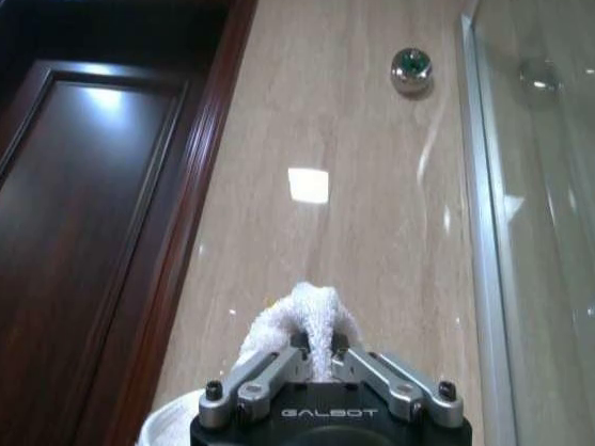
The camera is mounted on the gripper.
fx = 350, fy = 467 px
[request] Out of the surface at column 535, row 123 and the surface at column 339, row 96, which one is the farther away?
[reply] The surface at column 339, row 96
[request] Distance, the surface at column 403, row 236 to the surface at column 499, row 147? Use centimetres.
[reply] 22.2 centimetres
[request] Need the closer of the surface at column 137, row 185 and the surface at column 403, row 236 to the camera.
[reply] The surface at column 403, row 236
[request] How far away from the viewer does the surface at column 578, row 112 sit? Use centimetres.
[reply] 56.4 centimetres
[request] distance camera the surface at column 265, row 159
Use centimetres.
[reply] 72.0 centimetres
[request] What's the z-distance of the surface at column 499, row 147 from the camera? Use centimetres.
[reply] 63.7 centimetres
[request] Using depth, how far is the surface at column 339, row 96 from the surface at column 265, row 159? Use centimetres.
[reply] 20.6 centimetres
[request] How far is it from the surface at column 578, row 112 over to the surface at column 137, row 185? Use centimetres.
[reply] 90.0 centimetres
